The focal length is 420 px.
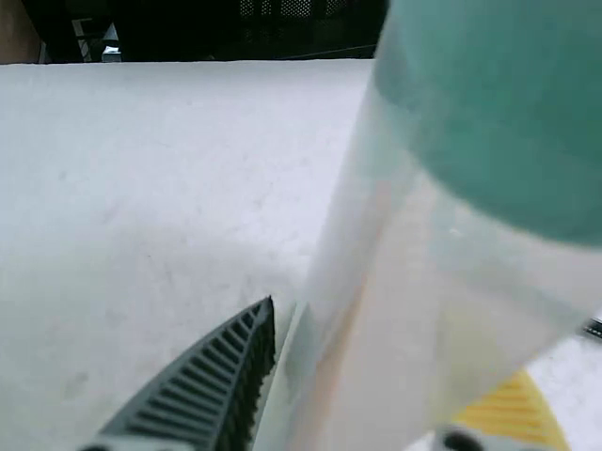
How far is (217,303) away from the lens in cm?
24.9

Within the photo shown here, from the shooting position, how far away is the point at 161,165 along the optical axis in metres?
0.324

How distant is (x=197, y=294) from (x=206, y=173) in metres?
0.109

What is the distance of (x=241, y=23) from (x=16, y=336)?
0.461 meters

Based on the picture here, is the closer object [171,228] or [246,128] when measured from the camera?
[171,228]

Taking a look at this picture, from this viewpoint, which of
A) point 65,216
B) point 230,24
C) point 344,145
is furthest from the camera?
point 230,24

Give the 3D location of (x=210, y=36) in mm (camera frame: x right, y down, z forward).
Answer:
(-120, -248, 554)

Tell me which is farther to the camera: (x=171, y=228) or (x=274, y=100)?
(x=274, y=100)

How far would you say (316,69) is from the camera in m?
0.448

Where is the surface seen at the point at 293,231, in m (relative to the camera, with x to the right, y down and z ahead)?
(-0.006, 0.004, 0.293)

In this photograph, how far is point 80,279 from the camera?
9.85 inches

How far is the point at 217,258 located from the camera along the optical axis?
27.1 centimetres

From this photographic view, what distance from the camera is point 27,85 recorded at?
37.3 cm

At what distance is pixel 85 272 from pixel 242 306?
0.317ft

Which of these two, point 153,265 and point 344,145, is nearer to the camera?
point 153,265

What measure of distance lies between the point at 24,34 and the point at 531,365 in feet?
4.248

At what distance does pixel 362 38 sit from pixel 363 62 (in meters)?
0.157

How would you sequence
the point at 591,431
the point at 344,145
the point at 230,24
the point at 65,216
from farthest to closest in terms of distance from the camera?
1. the point at 230,24
2. the point at 344,145
3. the point at 65,216
4. the point at 591,431

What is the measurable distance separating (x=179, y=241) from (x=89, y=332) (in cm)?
7.5

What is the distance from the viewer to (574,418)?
0.226 meters

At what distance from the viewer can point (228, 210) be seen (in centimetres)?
30.0

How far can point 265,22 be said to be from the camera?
0.554 m

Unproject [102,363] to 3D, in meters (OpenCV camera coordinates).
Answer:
(-0.102, 0.070, 0.218)
